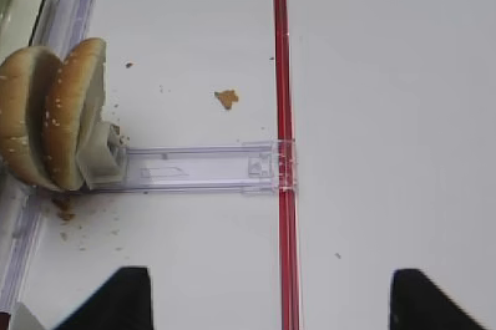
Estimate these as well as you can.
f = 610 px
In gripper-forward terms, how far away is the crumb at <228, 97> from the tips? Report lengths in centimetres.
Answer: Moving straight along its axis, the tool tip reaches the level of the crumb at <228, 97> after 33.1 centimetres.
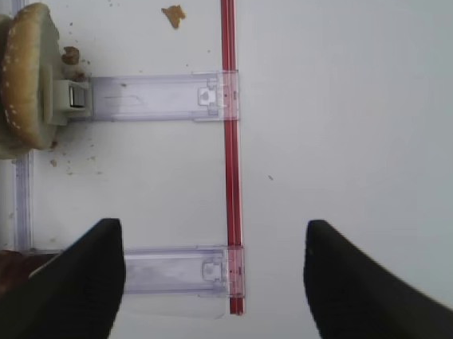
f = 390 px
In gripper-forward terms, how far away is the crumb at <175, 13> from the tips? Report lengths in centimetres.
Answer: Moving straight along its axis, the tool tip reaches the level of the crumb at <175, 13> after 22.2 centimetres.
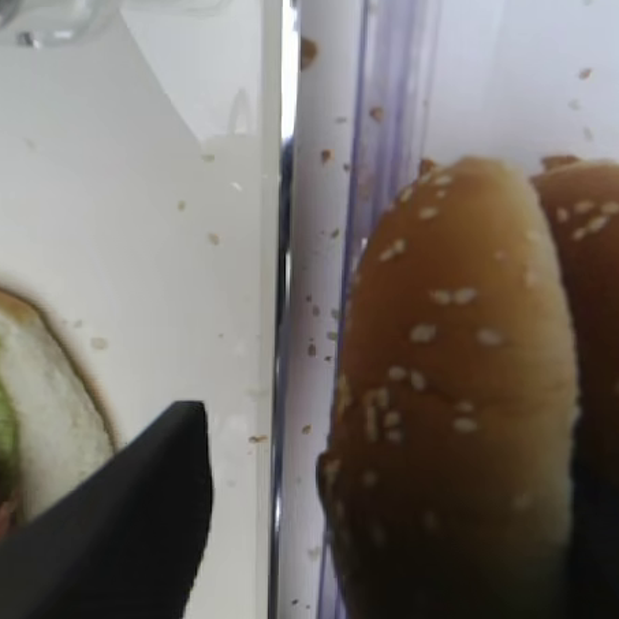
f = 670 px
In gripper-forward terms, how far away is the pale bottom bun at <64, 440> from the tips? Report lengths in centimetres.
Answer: Moving straight along its axis, the tool tip reaches the level of the pale bottom bun at <64, 440> after 5.0 centimetres.
